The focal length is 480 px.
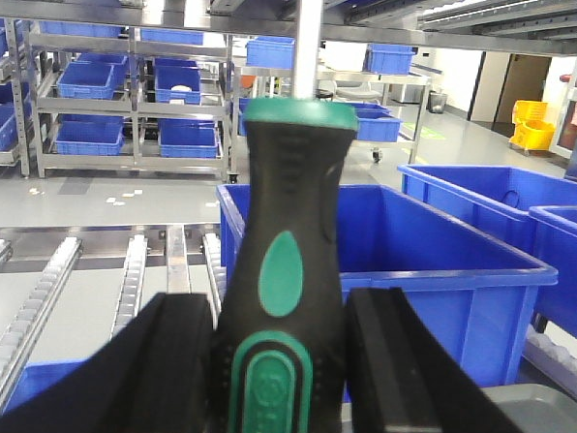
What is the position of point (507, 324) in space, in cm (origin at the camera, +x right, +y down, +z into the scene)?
(25.3, 12.4, 56.6)

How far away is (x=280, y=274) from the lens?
108 millimetres

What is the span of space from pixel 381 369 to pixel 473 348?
0.529 m

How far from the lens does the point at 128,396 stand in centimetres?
8.2

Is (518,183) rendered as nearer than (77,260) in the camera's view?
No

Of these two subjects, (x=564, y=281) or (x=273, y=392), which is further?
(x=564, y=281)

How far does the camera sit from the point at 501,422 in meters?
0.079

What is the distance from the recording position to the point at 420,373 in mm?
90

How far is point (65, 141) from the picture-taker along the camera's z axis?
3012mm

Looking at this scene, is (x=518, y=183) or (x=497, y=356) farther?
(x=518, y=183)

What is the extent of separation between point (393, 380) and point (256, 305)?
0.033 meters

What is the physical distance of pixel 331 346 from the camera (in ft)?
0.357

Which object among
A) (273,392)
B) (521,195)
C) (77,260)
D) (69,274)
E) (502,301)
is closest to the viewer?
(273,392)

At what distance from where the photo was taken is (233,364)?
10.6cm

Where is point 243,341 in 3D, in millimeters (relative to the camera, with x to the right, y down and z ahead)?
(-10, 27, 105)

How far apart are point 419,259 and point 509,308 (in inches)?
10.38

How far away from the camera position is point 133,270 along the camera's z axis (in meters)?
0.904

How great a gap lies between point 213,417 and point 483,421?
0.196 feet

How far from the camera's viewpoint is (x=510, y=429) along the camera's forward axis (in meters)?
0.077

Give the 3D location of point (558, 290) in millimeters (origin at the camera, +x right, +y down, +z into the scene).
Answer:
(420, 114, 765)

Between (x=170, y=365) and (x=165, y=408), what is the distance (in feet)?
0.036

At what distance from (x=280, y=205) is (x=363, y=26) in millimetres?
1005

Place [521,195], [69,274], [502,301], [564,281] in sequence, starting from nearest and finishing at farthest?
[502,301]
[564,281]
[69,274]
[521,195]
